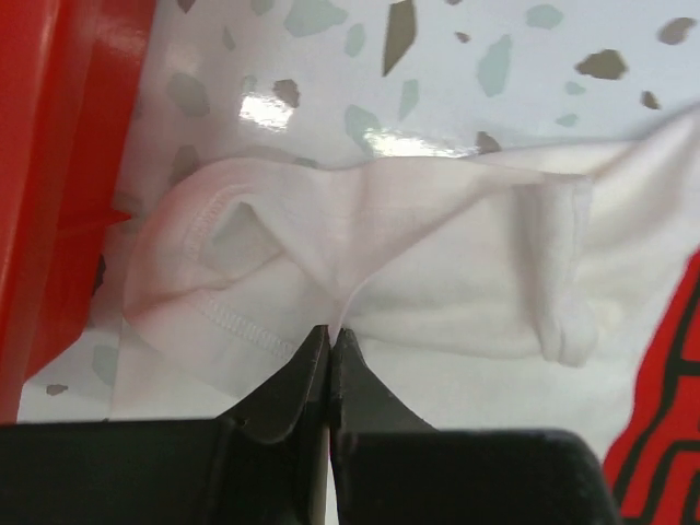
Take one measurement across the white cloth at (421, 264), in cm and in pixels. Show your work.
Physical size ≈ 21.6 cm
Edge pixels: (138, 242), (673, 285)
Size in the image = √((673 − 138)² + (285 − 242)²) = 537 px
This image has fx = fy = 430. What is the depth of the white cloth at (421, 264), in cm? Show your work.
Depth = focal length × physical size / size in the image = 430 × 21.6 / 537 = 17.3 cm
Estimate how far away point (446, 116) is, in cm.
16.1
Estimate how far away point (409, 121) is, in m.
0.16
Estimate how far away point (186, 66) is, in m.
0.15
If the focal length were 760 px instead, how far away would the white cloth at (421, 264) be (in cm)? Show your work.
Depth = focal length × physical size / size in the image = 760 × 21.6 / 537 = 30.6 cm
